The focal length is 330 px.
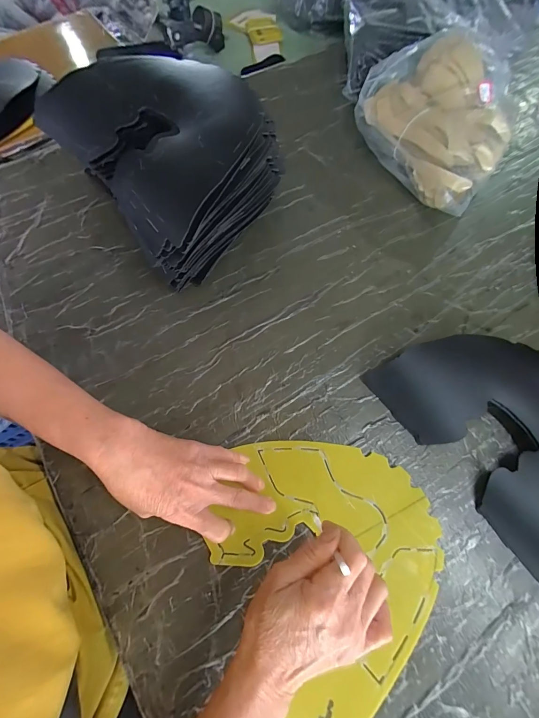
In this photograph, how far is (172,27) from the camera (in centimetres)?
55.7

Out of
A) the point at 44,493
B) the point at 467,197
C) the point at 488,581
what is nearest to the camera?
the point at 488,581

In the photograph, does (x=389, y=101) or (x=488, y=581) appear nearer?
(x=488, y=581)

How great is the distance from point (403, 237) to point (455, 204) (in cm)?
7.6

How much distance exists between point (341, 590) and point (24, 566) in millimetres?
229

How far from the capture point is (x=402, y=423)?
1.241ft

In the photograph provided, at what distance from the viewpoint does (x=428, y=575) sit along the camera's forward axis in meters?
0.312

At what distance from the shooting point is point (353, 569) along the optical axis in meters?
0.238

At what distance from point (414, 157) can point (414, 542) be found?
508mm

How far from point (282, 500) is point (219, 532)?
82 mm

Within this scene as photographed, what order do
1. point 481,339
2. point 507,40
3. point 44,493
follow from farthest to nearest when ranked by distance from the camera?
point 507,40
point 481,339
point 44,493

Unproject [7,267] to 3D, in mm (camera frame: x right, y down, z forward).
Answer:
(-351, -122, 438)

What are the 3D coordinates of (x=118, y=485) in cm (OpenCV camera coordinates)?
(-12.5, 10.4, 27.0)

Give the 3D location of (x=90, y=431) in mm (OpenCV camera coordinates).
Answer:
(-148, 60, 270)

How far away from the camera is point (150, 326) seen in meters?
0.416

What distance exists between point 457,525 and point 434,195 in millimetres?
436

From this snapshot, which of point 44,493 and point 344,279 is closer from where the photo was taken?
point 44,493

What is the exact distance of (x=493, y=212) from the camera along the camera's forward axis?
501 millimetres

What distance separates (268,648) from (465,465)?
0.882 feet

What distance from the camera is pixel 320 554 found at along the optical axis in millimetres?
250

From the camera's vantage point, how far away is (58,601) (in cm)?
25.3

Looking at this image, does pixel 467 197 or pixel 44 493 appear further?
pixel 467 197

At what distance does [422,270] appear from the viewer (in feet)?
1.505
